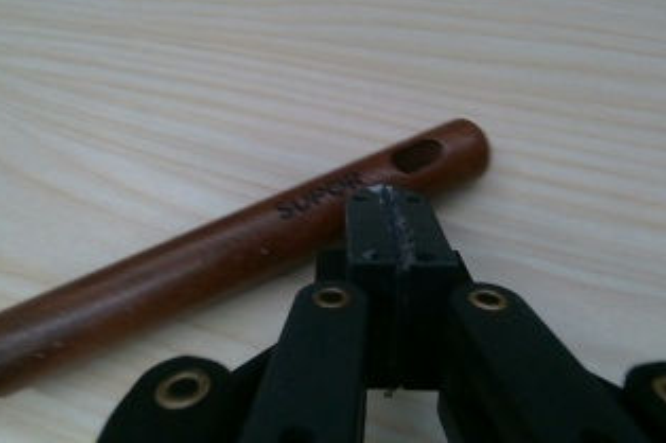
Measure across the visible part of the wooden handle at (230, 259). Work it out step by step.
Physical size ≈ 1.6 cm
Opposite edges: (214, 223), (243, 286)
Size in the image = √((243 - 214)² + (286 - 223)²) = 69 px
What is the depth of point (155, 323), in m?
0.102
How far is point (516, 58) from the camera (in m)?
0.158
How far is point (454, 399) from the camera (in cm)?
7.0
